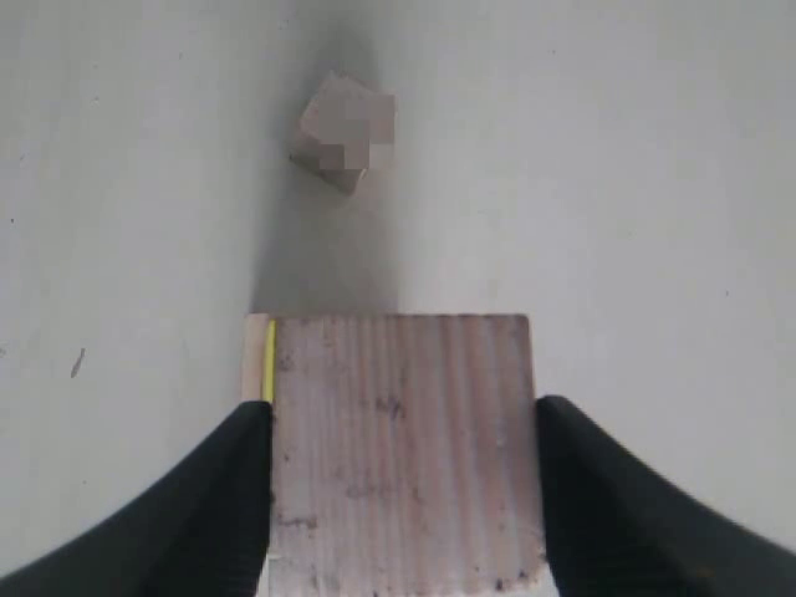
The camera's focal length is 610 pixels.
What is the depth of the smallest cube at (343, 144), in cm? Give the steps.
Real size ≈ 5.2 cm
Edge pixels: (326, 179), (370, 91)
Apparent size = sqrt((370 - 326)^2 + (179 - 91)^2) = 98 px
Distance from the camera = focal length * real size / apparent size = 610 * 5.2 / 98 = 32.4 cm
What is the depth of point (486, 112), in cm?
37.2
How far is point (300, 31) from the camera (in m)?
0.357
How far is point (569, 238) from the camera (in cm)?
36.6
